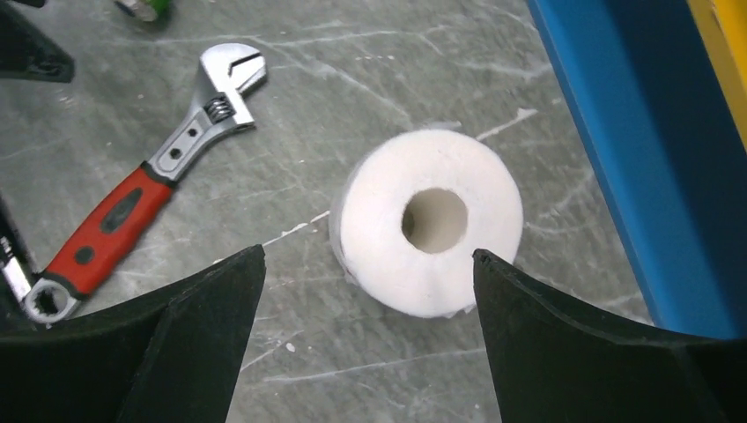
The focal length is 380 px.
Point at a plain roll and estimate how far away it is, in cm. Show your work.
Pixel: (426, 206)
Edge pixels: (379, 301), (478, 141)
Size in the image = √((478 − 379)² + (301 − 141)²) = 188 px
Physical size ≈ 11.0 cm
Distance from the camera = focal length × physical size / size in the image = 380 × 11.0 / 188 = 22.2 cm
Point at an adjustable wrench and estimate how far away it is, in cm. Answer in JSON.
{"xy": [232, 72], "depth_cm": 30.3}
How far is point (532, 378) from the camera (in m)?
0.091
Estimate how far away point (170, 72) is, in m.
0.308
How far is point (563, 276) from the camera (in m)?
0.360
